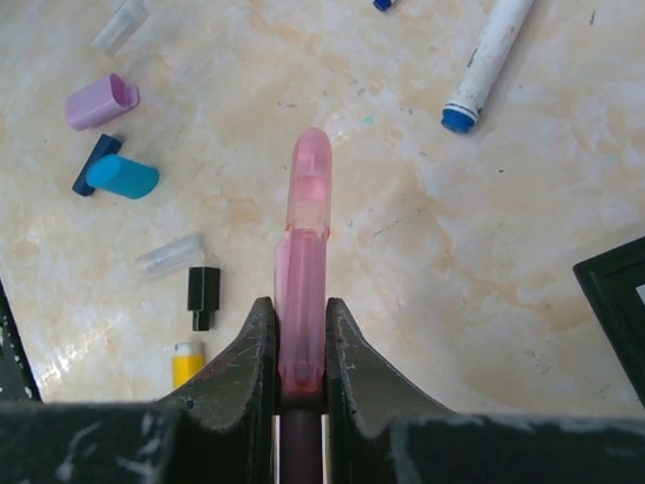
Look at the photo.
Which one is closer up, the surface at (x=61, y=97) or the surface at (x=218, y=349)?
Answer: the surface at (x=218, y=349)
Which one is closer up, the surface at (x=70, y=268) or the surface at (x=430, y=194)?
Answer: the surface at (x=430, y=194)
Which one is closer up, the surface at (x=171, y=75) or the surface at (x=537, y=163)?
Answer: the surface at (x=537, y=163)
Can you tell how far the surface at (x=160, y=367) is from the camera?
Answer: 26.7 cm
Taking depth into account, what's the distance between the surface at (x=61, y=97) and the surface at (x=160, y=367)?
Answer: 19.8 cm
